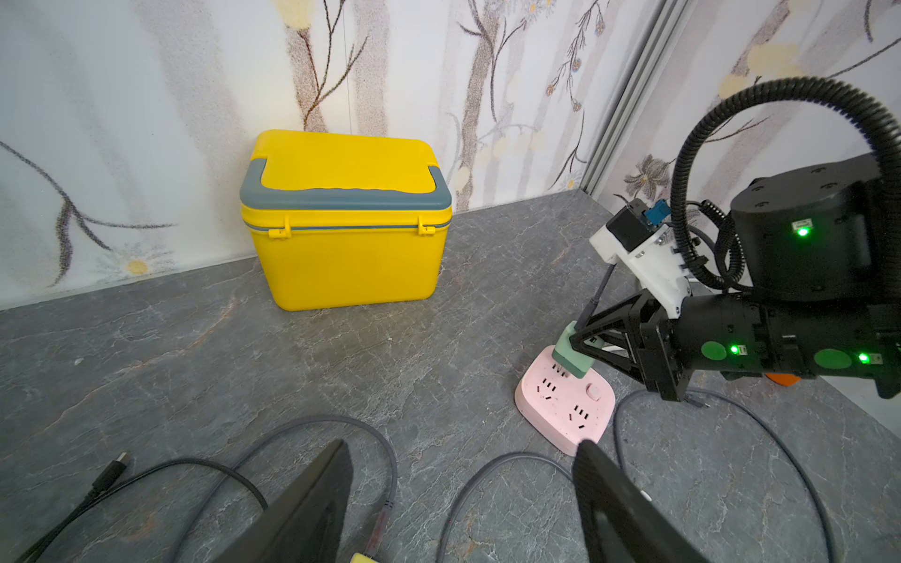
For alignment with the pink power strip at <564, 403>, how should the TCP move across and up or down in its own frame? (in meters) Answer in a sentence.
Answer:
It's 0.118 m to the right and 0.186 m down in the gripper's frame.
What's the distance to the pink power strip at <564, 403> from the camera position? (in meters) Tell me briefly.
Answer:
Somewhere near 0.350 m.
